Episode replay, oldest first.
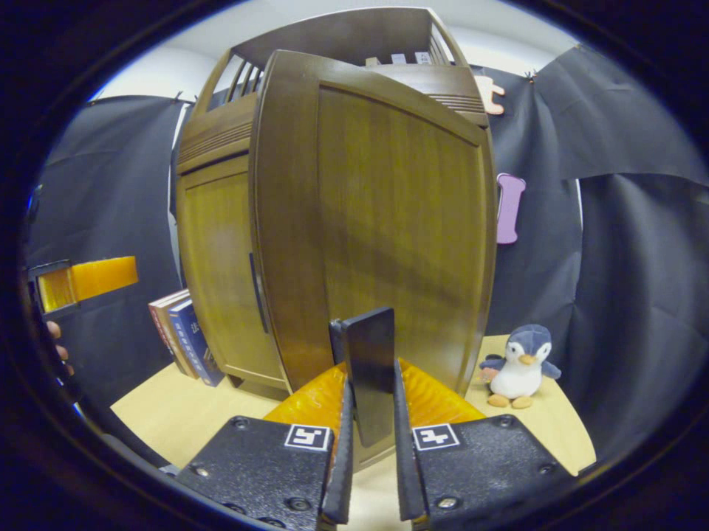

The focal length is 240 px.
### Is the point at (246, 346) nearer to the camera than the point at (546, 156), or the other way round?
the point at (246, 346)

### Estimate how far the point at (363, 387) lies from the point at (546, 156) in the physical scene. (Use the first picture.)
approx. 44.9 inches

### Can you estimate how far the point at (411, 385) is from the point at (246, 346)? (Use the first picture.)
approx. 17.1 inches

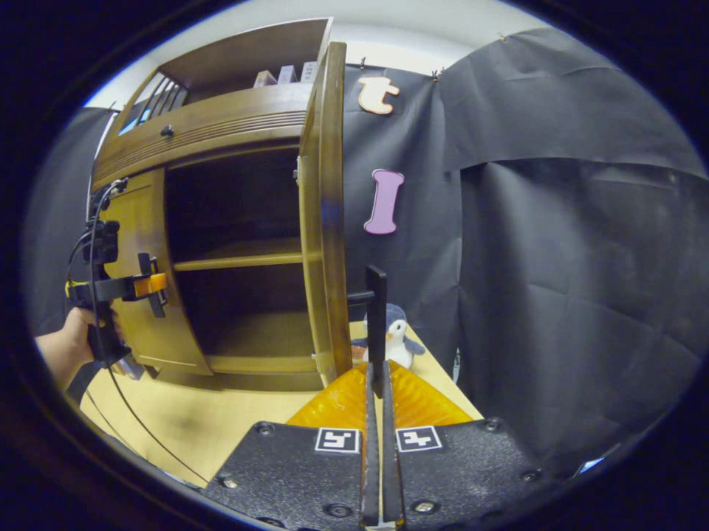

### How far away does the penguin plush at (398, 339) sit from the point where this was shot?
approx. 21.1 inches

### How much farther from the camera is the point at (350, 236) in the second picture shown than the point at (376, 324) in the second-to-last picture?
36.9 inches

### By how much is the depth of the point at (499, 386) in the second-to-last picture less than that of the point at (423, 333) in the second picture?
29.7 inches

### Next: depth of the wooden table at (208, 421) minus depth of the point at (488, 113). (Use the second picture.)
approx. -7.4 inches

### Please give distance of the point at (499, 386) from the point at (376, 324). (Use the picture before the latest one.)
approx. 20.9 inches

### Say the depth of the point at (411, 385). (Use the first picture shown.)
approx. 4.2 inches

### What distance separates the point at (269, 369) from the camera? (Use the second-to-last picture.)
approx. 17.5 inches

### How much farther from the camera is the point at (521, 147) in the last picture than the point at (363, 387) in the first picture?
14.0 inches

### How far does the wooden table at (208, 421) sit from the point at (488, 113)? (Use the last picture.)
approx. 52.6 inches

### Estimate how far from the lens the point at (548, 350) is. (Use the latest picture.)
approx. 18.5 inches

